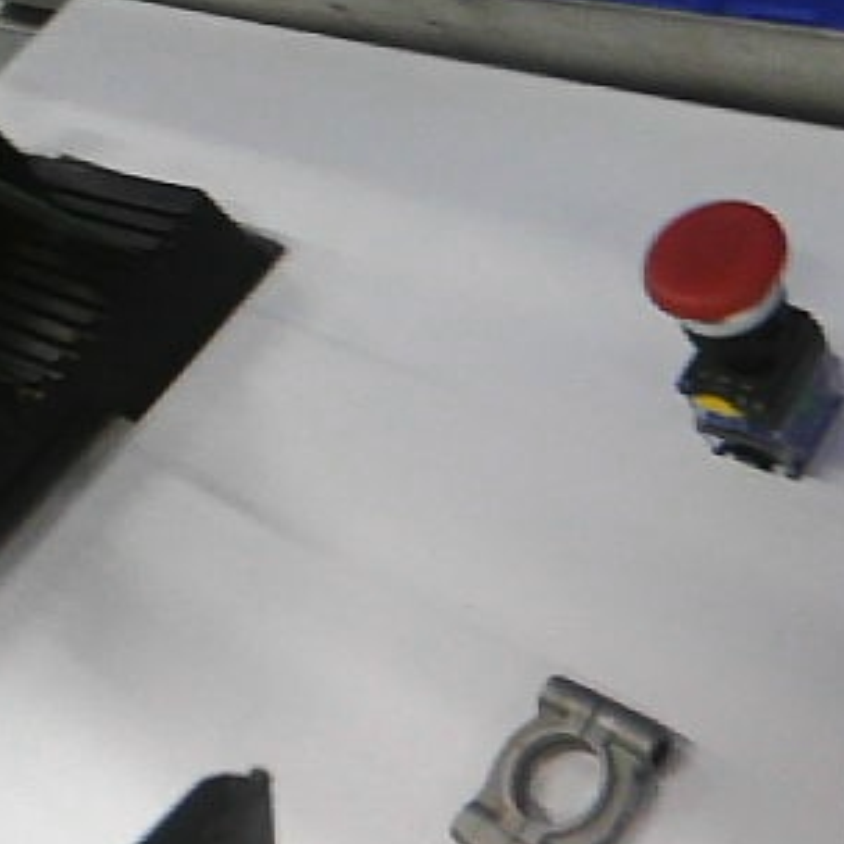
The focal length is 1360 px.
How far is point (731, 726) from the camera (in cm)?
35.7
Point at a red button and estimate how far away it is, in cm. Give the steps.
Pixel: (717, 256)
Edge pixels: (650, 294), (781, 228)
Size in the image = √((781 − 650)² + (294 − 228)²) = 147 px
Actual size ≈ 3.7 cm
Depth = focal length × actual size ÷ size in the image = 1360 × 3.7 ÷ 147 = 34.2 cm
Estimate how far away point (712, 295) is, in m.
0.342
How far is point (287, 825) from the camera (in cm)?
38.7
